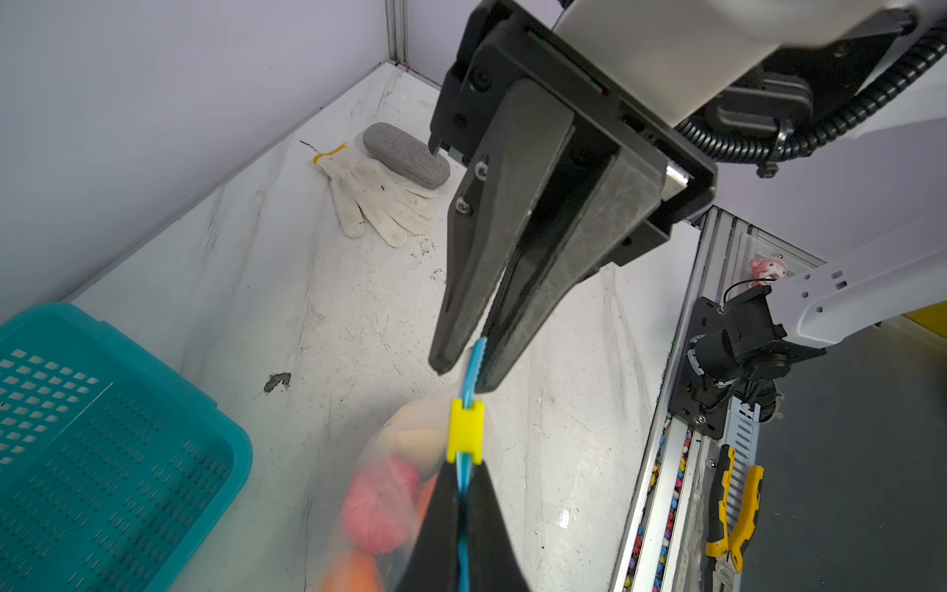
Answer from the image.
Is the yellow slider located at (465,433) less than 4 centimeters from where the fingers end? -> Yes.
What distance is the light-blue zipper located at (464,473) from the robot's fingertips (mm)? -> Around 12 millimeters.
